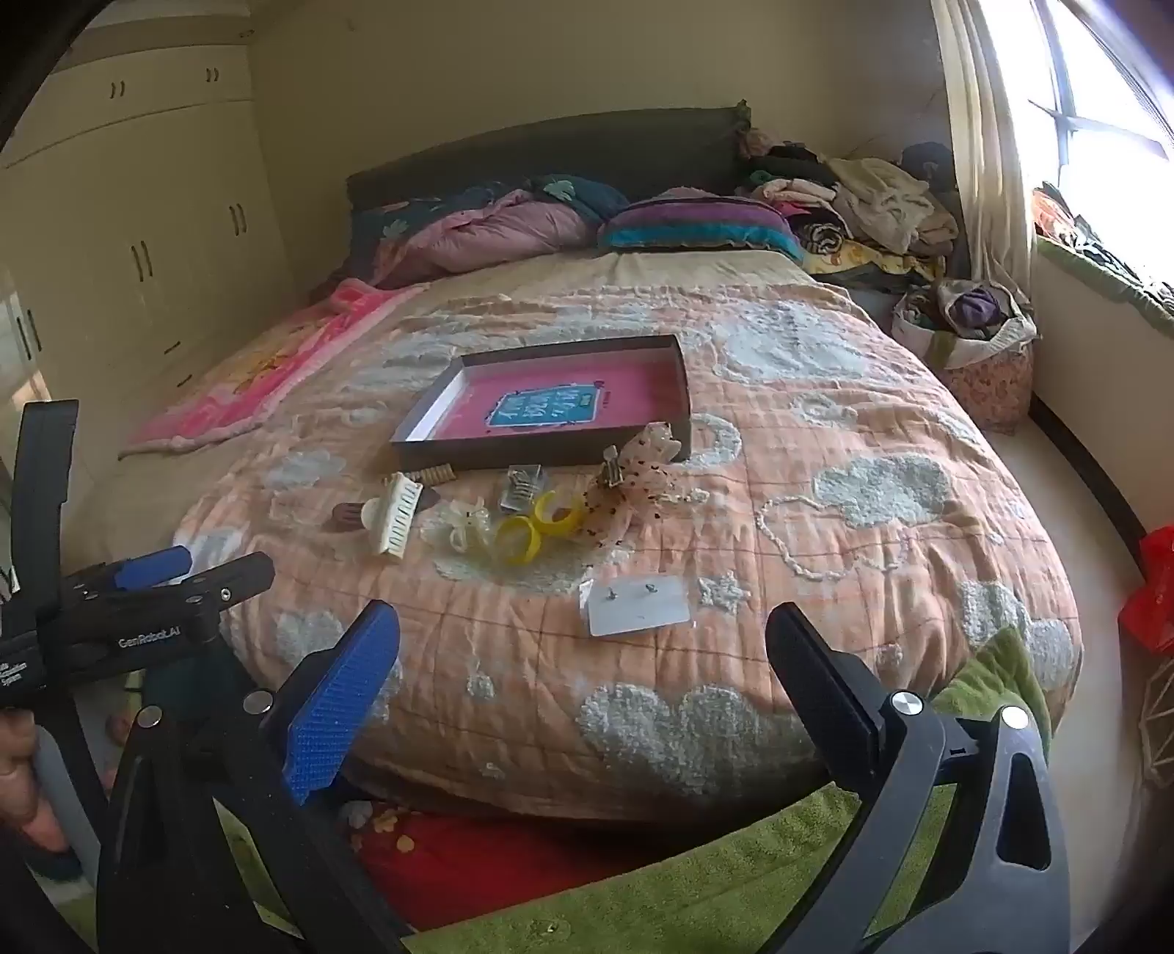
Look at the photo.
From one end to the other, the earring card at (639,606) is roughly 67 millimetres.
Between the earring card at (639,606) and the dotted tulle bow at (639,478), the distance is 88 millimetres.
From where the picture was taken, the earring card at (639,606) is about 284 millimetres away.
